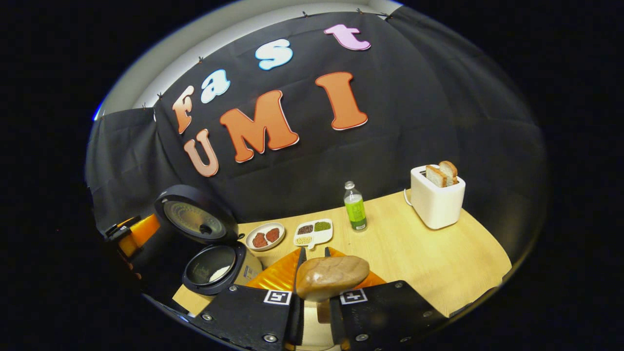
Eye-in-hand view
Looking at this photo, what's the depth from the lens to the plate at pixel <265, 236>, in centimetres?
about 65.4 centimetres
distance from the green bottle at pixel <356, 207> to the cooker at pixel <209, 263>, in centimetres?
about 57.4 centimetres
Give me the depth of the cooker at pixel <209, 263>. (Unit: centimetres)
about 38.2 centimetres
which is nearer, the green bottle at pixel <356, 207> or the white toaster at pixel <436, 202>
the white toaster
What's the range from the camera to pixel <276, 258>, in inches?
about 19.7 inches
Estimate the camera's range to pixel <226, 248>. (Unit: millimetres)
about 379 millimetres
